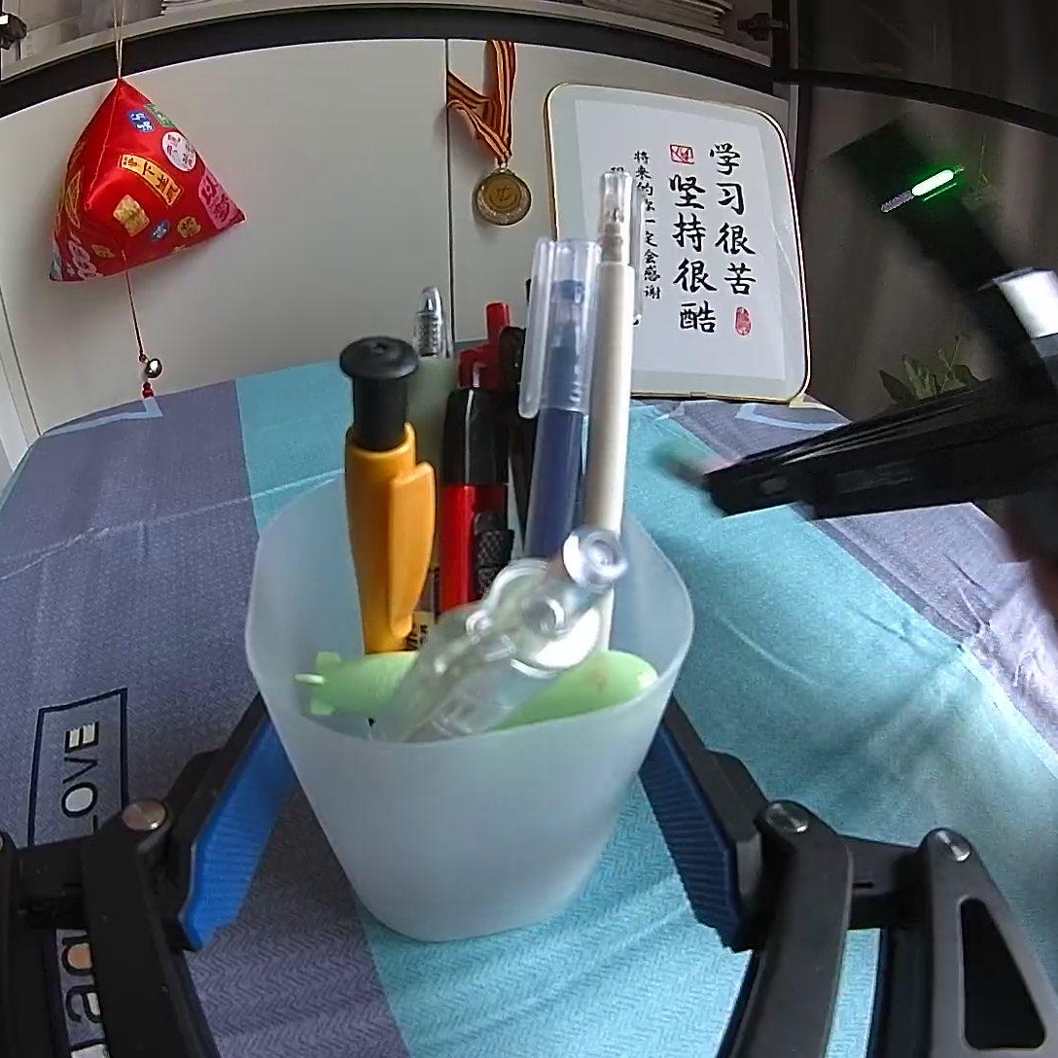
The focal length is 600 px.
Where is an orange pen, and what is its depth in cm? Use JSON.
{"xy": [392, 490], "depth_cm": 7.6}
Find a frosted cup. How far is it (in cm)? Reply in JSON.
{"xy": [462, 836], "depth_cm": 8.7}
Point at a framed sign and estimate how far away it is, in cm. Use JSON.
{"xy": [722, 310], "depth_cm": 37.0}
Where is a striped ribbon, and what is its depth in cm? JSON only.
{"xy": [489, 112], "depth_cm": 52.7}
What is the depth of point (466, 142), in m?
0.55
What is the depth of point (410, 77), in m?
0.48
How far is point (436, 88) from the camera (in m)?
0.50
